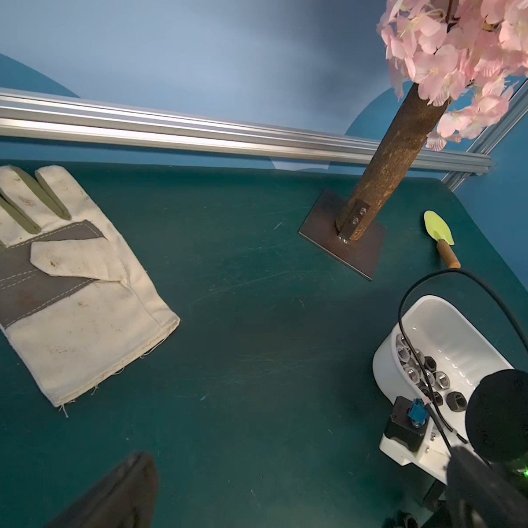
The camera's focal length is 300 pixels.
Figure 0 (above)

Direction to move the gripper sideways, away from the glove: right.
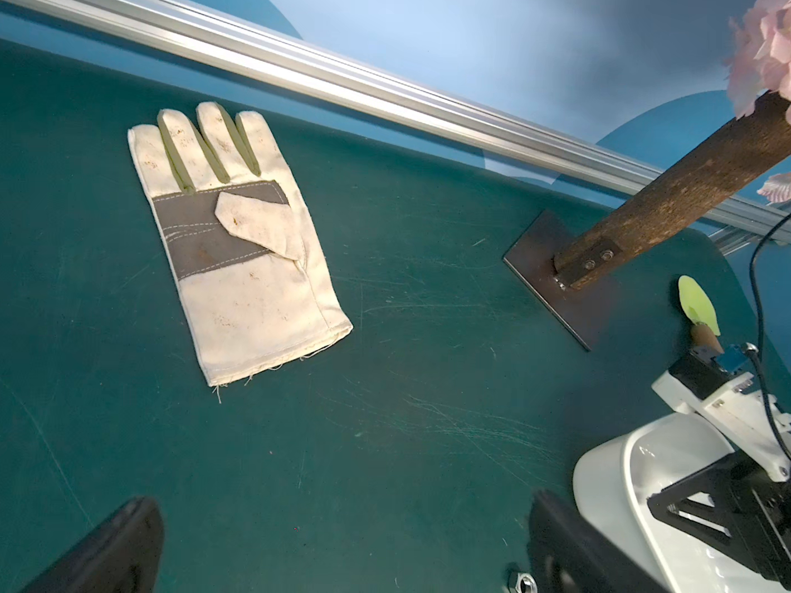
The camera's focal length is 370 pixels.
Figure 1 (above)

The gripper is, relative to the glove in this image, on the right.
